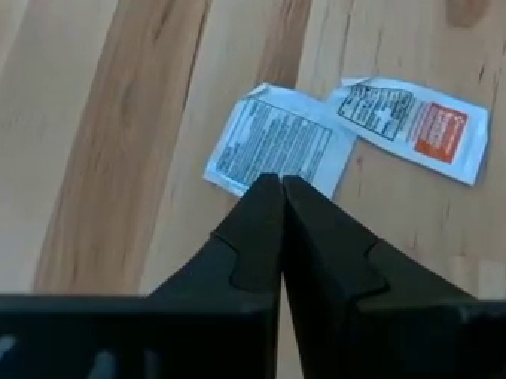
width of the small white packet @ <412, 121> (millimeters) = 30
